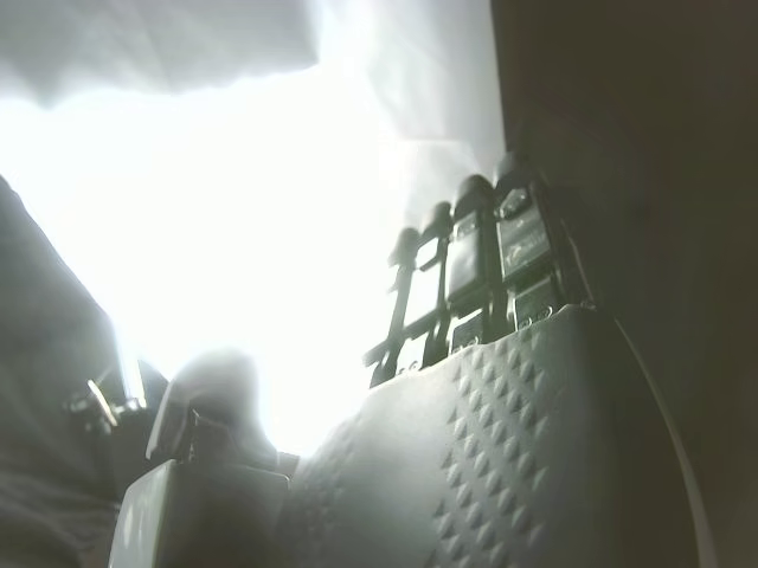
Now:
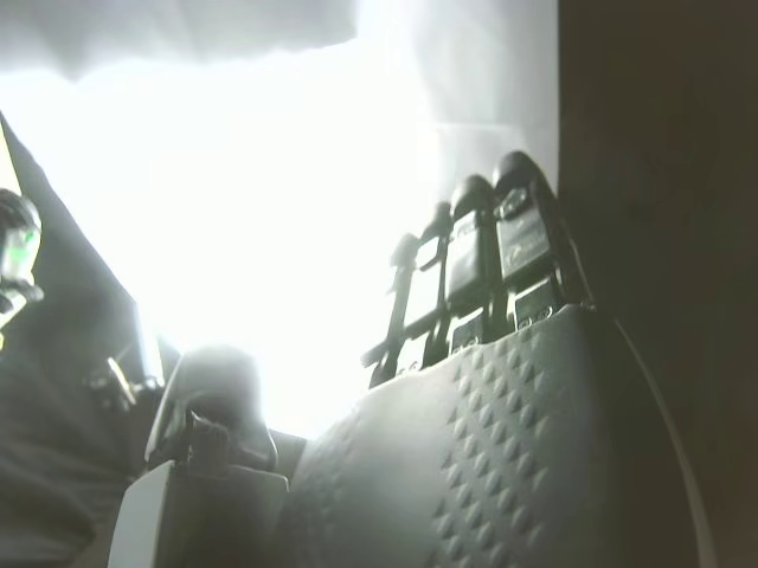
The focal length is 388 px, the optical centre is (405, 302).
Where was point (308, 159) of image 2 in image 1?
[279, 176]
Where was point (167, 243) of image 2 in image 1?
[144, 263]
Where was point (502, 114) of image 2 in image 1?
[451, 130]
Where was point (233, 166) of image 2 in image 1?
[207, 185]
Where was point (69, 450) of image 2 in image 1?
[49, 477]
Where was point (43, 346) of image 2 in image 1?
[21, 372]
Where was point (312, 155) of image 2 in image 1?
[282, 173]
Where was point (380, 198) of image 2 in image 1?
[349, 211]
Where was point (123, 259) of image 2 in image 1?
[101, 281]
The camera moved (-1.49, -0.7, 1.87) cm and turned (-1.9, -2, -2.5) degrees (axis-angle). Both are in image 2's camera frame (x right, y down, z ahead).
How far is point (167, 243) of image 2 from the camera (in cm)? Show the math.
Same point in image 1: (144, 263)
Lens distortion: small
Corrected for the turn = (144, 263) rotated by (1.9, 2, 2.5) degrees = (164, 240)
Shift in x = 164 - 167 = -3 px, too small to triangulate
Estimated depth ≈ 55.4 cm
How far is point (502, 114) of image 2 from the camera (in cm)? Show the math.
Same point in image 1: (451, 130)
Lens distortion: small
Corrected for the turn = (451, 130) rotated by (1.9, 2, 2.5) degrees = (474, 116)
Shift in x = 474 - 502 = -28 px
Pixels from centre = 474 - 405 = 69 px
Depth = (focal length × move right - pixels from centre × move ahead) / shift = (388 × (-1.49) - 69 × 1.87) / (-28) = (-578.12 - 129.03) / (-28) = -707.15 / (-28) = 25.3 cm
